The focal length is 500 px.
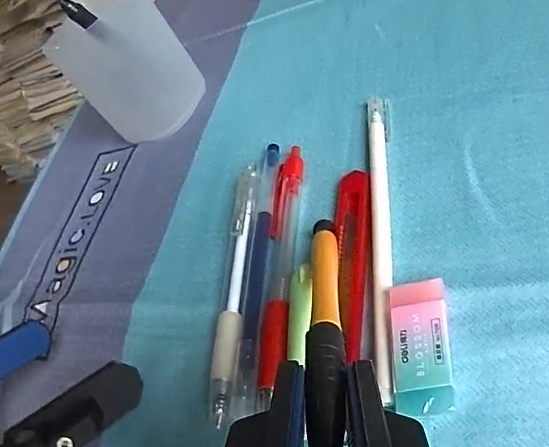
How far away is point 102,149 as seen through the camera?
36.3 cm

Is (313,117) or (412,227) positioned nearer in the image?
(412,227)

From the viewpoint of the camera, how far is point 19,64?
1.14 m

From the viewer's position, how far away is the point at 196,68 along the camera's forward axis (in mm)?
340

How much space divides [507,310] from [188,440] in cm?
13.4

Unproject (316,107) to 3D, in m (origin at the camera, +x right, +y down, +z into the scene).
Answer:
(0.023, -0.064, 0.272)

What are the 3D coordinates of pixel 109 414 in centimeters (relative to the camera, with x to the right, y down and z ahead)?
(-5.7, 6.3, 15.4)

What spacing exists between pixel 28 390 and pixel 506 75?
308 millimetres

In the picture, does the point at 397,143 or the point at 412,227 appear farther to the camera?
the point at 397,143

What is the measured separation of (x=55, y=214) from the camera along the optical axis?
0.34 metres

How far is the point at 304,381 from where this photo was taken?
11.8cm

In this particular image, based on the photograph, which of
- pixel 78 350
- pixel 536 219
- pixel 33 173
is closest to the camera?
pixel 536 219

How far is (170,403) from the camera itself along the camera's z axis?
0.664ft

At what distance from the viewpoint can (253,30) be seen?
363 mm

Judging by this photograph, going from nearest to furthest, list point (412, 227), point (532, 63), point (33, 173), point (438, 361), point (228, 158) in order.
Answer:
point (438, 361), point (412, 227), point (532, 63), point (228, 158), point (33, 173)

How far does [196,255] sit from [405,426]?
0.17m

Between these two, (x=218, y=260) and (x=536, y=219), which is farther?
(x=218, y=260)

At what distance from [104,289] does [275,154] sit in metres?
0.12

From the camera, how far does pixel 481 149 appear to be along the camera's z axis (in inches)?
8.06

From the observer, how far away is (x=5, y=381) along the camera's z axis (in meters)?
0.27

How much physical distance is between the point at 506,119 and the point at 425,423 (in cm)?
13.9

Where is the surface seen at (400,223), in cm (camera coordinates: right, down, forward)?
(5.2, 0.0, 20.3)

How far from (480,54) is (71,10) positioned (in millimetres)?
225
